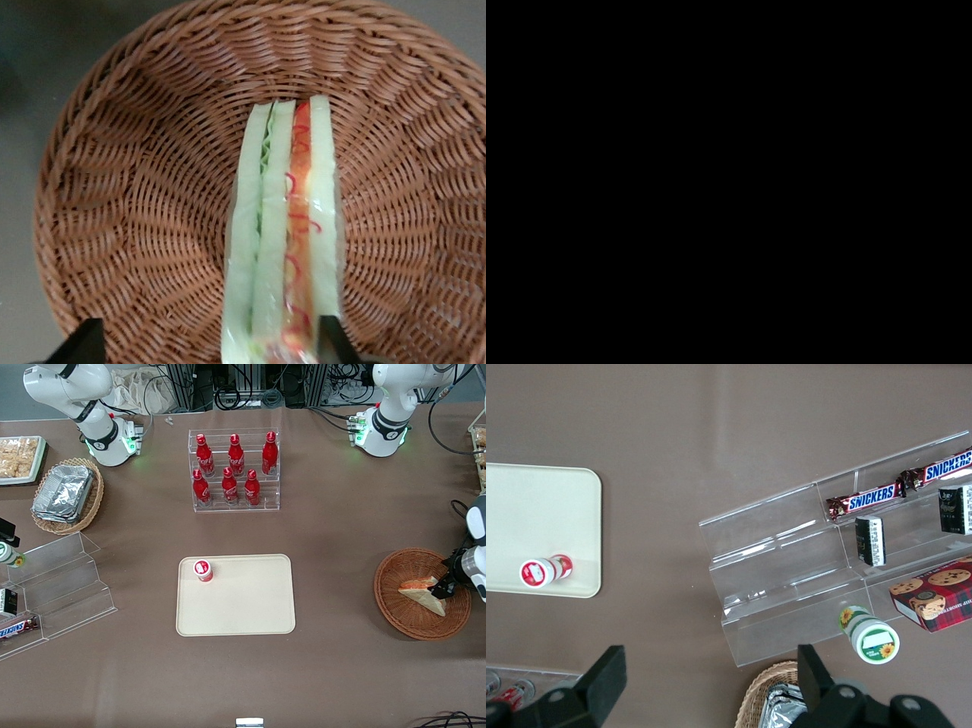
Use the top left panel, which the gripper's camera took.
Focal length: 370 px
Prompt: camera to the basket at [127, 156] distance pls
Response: 9.6 in.

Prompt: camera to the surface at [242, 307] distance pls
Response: 6.3 in.

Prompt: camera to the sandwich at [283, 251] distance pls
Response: 6.5 in.

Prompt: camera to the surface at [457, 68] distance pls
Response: 7.3 in.

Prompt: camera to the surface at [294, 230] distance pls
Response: 6.6 in.

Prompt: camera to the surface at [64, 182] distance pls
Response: 8.7 in.

